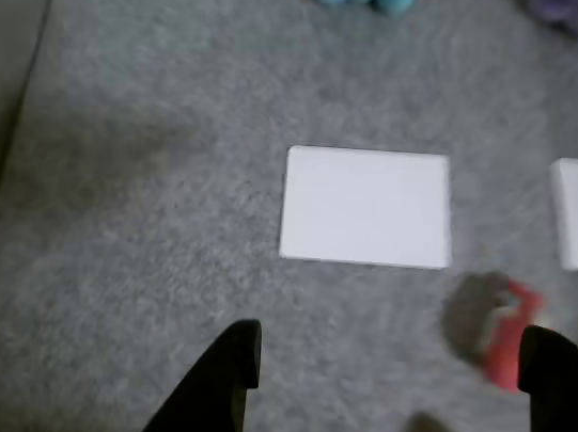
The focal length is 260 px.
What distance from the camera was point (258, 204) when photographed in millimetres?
256

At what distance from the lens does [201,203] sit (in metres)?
0.257

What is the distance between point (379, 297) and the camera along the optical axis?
23.5 cm

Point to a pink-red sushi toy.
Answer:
[512,338]

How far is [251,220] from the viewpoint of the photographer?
253mm

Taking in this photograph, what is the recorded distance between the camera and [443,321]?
9.03 inches

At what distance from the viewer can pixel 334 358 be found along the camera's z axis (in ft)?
0.741

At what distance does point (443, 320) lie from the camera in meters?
0.229

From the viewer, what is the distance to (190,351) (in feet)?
0.756
